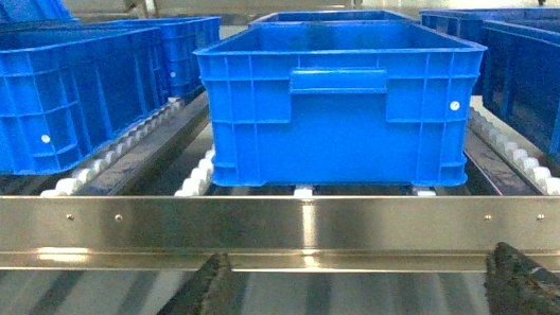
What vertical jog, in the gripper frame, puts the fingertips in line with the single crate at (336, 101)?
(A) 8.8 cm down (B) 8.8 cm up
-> A
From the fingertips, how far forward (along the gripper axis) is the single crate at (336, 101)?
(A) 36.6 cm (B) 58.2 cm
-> A
